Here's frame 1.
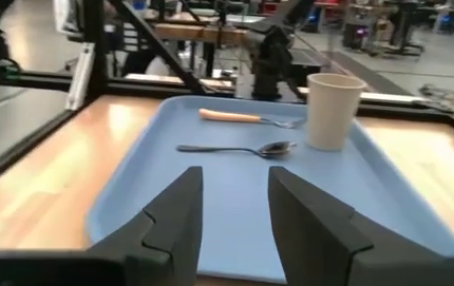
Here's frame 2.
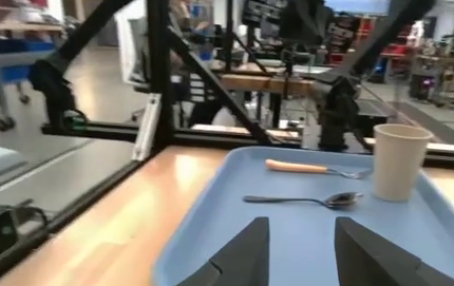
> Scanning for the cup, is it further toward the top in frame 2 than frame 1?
no
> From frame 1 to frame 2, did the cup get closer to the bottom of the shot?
yes
